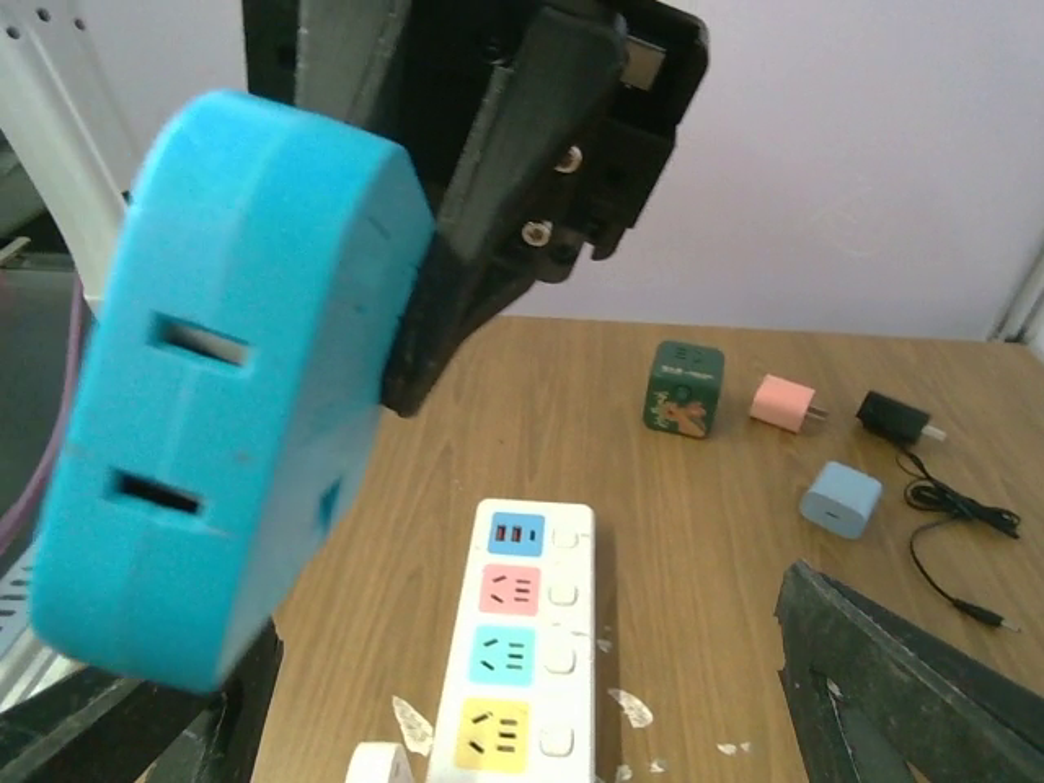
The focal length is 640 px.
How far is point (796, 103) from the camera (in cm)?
58.3
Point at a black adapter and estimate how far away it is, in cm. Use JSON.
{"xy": [886, 416], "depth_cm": 51.5}
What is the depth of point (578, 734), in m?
0.309
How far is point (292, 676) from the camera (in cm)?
36.2
